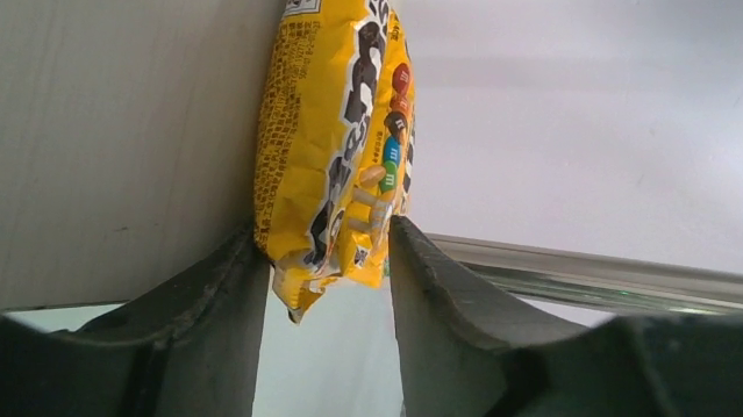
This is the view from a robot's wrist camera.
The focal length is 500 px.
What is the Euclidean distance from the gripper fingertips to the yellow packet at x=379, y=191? About 4.6 centimeters straight-line.
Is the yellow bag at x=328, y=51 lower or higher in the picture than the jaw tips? In the picture, the yellow bag at x=328, y=51 appears higher than the jaw tips.
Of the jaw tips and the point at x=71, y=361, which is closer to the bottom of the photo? The point at x=71, y=361 is nearer the bottom of the photo than the jaw tips.
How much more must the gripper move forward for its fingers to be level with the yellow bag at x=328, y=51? 1.8 centimeters forward.
